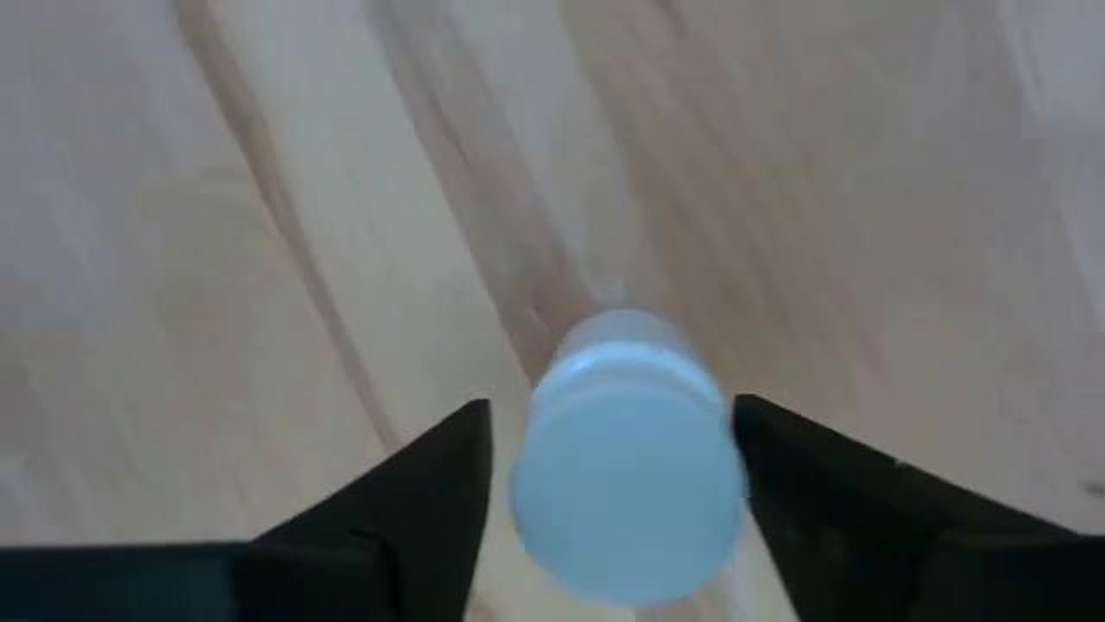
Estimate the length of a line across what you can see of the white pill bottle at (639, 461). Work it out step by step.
Actual span ≈ 3.4 cm
Edge pixels: (525, 432), (748, 490)
Apparent span = √((748 − 525)² + (490 − 432)²) = 230 px
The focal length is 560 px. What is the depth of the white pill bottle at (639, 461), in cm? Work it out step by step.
Distance = focal length × actual span / apparent span = 560 × 3.4 / 230 = 8.3 cm
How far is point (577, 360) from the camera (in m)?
0.098
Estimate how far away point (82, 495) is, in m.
0.173
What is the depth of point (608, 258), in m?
0.149
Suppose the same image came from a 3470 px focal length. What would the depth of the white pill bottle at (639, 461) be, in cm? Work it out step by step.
Distance = focal length × actual span / apparent span = 3470 × 3.4 / 230 = 51.3 cm
